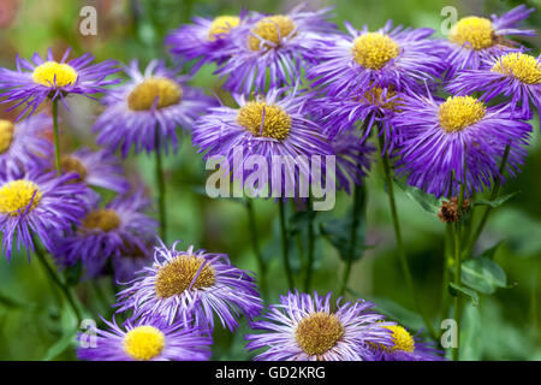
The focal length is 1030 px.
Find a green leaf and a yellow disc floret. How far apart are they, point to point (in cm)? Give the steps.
Green leaf: at (421, 197), depth ~ 33.0 cm
Yellow disc floret: at (183, 276), depth ~ 31.2 cm
Offset in the image plane ~ 7.8 cm
Depth offset = 33.0 - 31.2 = 1.8 cm
Distance = sqrt(offset in the image plane**2 + depth offset**2) = sqrt(7.8**2 + 1.8**2) = 8.0 cm
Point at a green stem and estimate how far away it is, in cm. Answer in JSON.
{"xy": [399, 236], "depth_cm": 34.7}
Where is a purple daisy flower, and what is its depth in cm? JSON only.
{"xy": [192, 289], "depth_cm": 31.1}
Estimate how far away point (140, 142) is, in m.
0.383
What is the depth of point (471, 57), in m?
0.346
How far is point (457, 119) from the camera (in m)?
0.309
